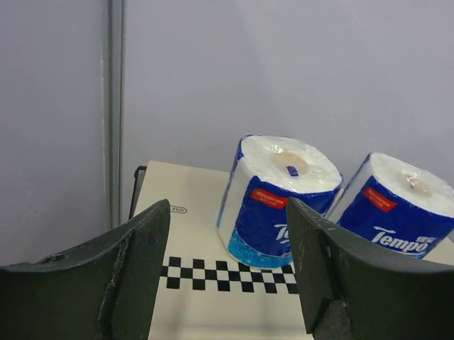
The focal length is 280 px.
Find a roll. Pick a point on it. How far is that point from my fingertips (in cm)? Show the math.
Where the fingertips would meet: pixel (227, 205), depth ~ 14.9 cm
Roll: pixel (274, 169), depth ~ 25.9 cm
Ahead = object depth - fingertip depth = 25.9 - 14.9 = 11.0 cm
Right of the fingertips ~ 4.2 cm
Down from the fingertips ~ -2.0 cm
Total distance = sqrt(ahead**2 + right**2 + down**2) = sqrt(11.0**2 + 4.2**2 + (-2.0)**2) = 11.9 cm
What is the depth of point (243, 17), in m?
0.479
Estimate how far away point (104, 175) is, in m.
0.650
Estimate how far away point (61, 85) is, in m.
0.405
